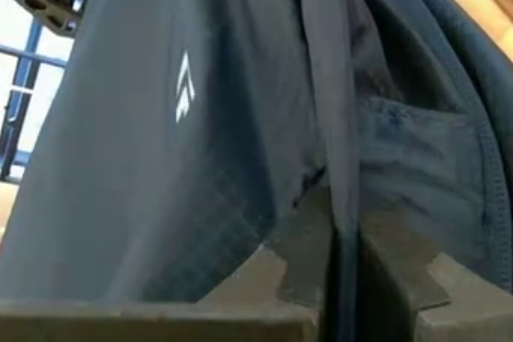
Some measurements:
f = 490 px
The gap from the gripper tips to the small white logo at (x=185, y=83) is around 5.2 centimeters.
